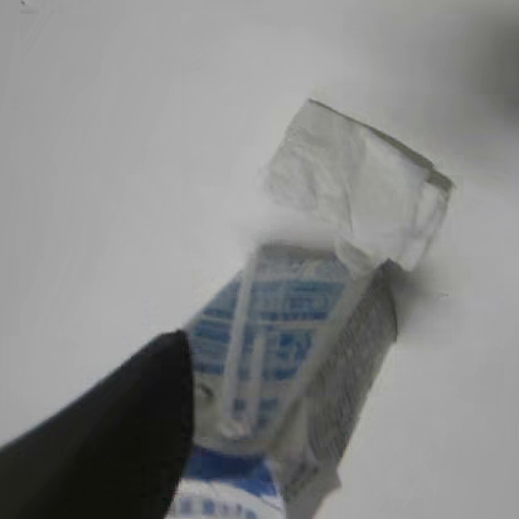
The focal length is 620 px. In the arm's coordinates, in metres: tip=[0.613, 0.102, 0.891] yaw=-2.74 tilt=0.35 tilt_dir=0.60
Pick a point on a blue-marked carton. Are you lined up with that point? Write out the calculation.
Blue-marked carton: at (291, 360)
Going straight down, the gripper lands at: (470, 174)
Error right in the picture: about -0.043 m
Error up in the picture: about -0.048 m
Picture right, in the arm's axes = (cos(yaw), sin(yaw)) = (cos(-2.74), sin(-2.74)) = (-0.920, -0.391)
Picture up, in the arm's axes = (-sin(yaw), cos(yaw)) = (0.391, -0.920)
Move = error right * picture right + error up * picture up = -0.043 * (-0.920, -0.391) + (-0.048) * (0.391, -0.920) = (0.021, 0.061) m
New position = tip + move = (0.613, 0.102) + (0.021, 0.061) = (0.634, 0.163) m
Length of the move = sqrt(0.021^2 + 0.061^2) = 0.065 m
Lined up (within 0.02 m)? 0.065 >= 0.02, so no
